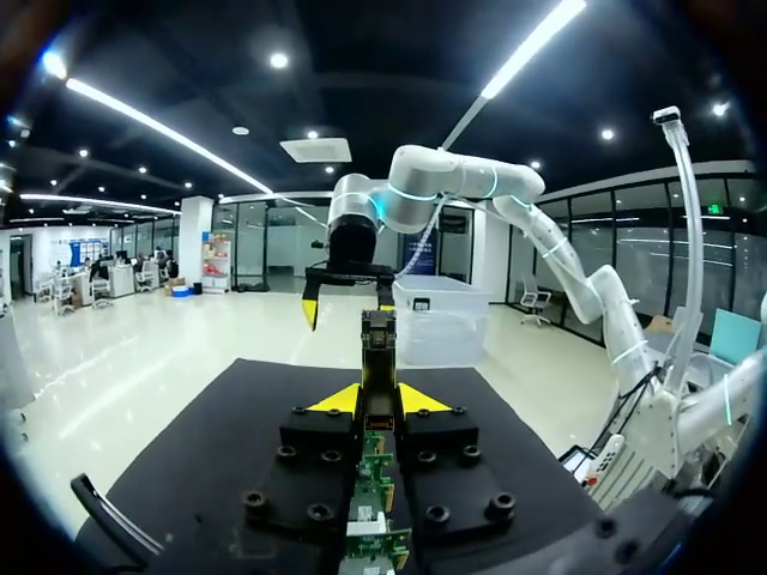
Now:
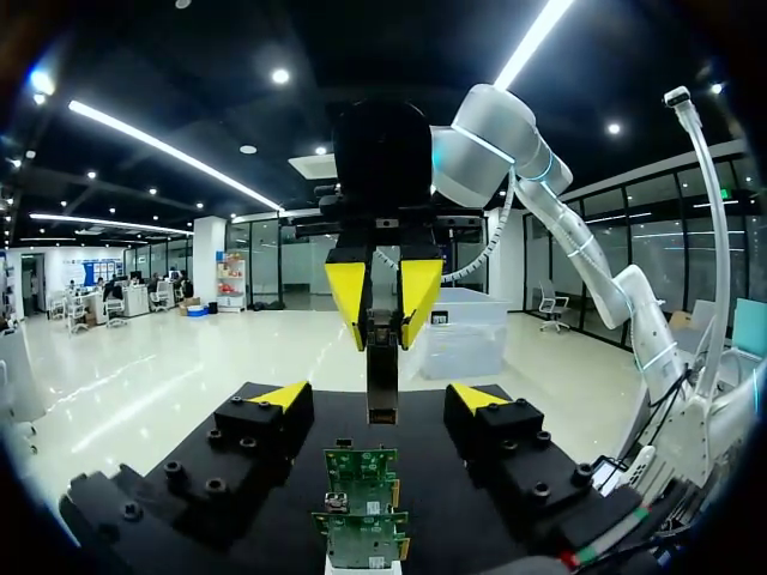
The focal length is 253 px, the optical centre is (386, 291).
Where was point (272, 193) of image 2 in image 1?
[261, 175]
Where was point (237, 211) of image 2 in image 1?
[225, 191]
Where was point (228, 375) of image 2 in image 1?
[212, 357]
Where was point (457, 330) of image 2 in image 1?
[438, 317]
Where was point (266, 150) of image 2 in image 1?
[258, 132]
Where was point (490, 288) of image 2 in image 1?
[473, 278]
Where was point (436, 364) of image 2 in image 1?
[417, 350]
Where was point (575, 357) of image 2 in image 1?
[554, 351]
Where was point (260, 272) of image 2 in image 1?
[245, 253]
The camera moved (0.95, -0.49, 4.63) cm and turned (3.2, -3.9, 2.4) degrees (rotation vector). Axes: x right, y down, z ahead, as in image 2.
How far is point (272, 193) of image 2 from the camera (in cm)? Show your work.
Same point in image 1: (261, 175)
Lens distortion: too large to triangulate
Depth by eye: about 447.2 cm
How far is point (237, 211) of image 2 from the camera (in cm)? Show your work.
Same point in image 1: (225, 191)
Lens distortion: too large to triangulate
Depth by eye: about 524.7 cm
